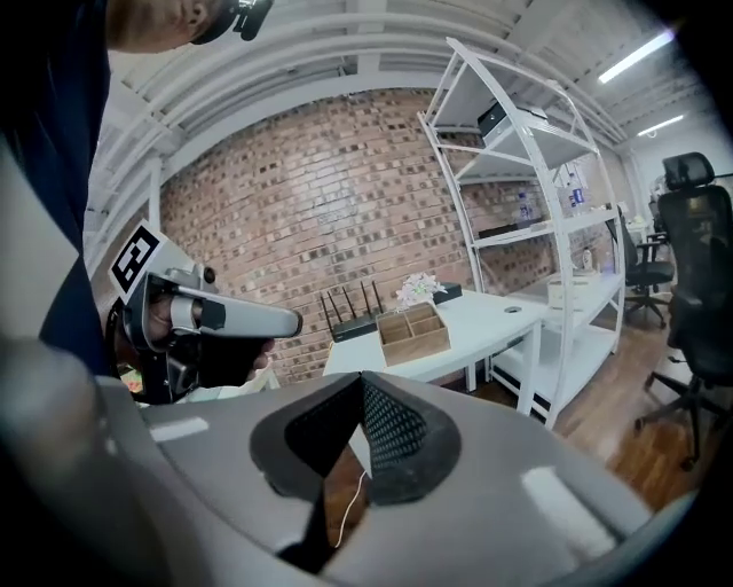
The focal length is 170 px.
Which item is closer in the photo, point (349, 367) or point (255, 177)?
point (349, 367)

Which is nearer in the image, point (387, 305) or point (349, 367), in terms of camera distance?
point (349, 367)

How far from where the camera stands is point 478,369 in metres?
1.087

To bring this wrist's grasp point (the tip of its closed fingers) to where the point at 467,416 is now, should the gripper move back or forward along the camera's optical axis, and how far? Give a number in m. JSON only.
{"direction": "back", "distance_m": 0.053}

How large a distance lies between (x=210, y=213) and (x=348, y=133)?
3.556ft

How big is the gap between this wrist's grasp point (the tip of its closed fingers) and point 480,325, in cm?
57.5

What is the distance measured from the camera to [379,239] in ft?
3.180

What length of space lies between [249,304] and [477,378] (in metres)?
1.499

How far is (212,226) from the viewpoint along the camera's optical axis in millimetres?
922

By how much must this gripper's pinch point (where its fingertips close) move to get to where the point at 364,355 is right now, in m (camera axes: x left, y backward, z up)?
(-0.004, -0.477, -0.178)

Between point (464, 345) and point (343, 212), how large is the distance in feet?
2.913

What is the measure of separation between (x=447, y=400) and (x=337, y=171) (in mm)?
1159

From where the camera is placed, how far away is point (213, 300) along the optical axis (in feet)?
0.346

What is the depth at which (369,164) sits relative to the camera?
916mm

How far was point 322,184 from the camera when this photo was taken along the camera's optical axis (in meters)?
0.923

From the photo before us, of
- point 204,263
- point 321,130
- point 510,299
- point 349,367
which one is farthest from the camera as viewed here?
point 204,263

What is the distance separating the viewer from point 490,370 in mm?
1043

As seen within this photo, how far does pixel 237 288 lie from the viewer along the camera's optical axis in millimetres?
973

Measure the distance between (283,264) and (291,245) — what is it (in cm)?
11.9

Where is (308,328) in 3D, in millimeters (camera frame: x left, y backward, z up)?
(346, -1011, -234)

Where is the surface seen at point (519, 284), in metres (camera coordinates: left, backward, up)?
(-1.105, -1.008, 0.036)

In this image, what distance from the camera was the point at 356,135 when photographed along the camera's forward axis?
2.918 feet

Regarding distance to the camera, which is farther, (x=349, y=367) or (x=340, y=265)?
(x=340, y=265)

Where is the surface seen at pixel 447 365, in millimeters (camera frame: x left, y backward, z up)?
(-225, -432, -208)

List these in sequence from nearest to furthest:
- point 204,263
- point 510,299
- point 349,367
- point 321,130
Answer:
point 349,367 < point 510,299 < point 321,130 < point 204,263

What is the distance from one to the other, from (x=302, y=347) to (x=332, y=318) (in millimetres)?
279

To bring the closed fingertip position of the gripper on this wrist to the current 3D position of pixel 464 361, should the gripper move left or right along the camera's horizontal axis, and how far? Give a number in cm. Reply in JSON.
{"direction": "right", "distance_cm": 28.7}
